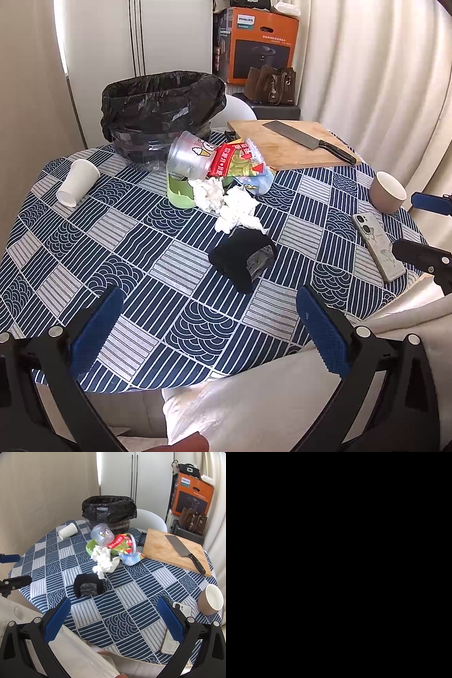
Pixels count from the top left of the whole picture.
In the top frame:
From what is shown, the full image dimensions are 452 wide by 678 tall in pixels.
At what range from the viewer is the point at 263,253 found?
0.28 m

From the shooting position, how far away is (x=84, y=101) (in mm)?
1056

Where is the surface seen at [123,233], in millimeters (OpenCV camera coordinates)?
(-176, 13, 337)

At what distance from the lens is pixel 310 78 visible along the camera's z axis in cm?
99.1

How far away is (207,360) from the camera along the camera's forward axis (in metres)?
0.23

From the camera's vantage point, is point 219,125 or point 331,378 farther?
point 219,125

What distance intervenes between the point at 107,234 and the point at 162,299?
0.514 feet

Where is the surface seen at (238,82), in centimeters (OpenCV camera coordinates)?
(9.9, -88.7, 111.5)

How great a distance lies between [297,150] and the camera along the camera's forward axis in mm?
523

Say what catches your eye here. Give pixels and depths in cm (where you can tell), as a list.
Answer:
- white paper cup (76, 182): 34.8 cm
- black bag (160, 111): 31.2 cm
- clear plastic cup (190, 156)
- red snack wrapper (236, 161): 39.6 cm
- green dish (179, 194): 34.7 cm
- cutting board (288, 142): 54.4 cm

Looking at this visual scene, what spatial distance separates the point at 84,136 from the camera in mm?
1249

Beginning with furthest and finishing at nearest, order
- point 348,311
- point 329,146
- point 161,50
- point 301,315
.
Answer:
point 161,50 → point 329,146 → point 348,311 → point 301,315

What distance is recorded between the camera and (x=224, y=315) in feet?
0.88

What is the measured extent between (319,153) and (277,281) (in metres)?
0.40

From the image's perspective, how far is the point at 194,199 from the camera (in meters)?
0.36

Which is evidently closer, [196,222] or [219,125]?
[196,222]

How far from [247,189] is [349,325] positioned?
346mm

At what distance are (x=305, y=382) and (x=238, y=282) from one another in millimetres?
158
